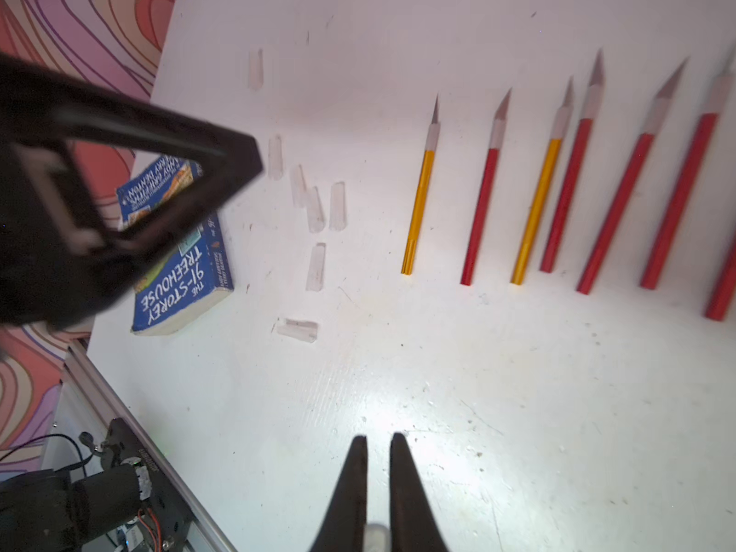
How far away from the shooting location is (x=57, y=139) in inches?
3.74

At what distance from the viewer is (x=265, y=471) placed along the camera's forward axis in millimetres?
314

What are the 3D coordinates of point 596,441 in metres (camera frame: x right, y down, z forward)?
(0.139, 0.094, 0.181)

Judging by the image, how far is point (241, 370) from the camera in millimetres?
343

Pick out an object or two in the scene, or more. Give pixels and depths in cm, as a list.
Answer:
- small whitish cap [376, 534]: 6.1 cm

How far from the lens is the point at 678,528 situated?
16.0 centimetres

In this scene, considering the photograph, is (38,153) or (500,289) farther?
(500,289)

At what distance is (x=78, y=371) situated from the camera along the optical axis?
1.757 feet

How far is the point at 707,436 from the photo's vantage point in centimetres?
15.7

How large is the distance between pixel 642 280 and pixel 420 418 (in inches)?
6.70

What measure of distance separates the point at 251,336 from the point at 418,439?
0.201 meters

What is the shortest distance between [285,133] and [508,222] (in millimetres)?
250

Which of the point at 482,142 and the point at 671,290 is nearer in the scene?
the point at 671,290

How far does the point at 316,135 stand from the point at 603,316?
11.25 inches

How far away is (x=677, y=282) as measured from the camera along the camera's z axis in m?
0.168

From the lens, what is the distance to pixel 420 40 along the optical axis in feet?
0.875

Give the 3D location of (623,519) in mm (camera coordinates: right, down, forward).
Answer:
(149, 131, 172)
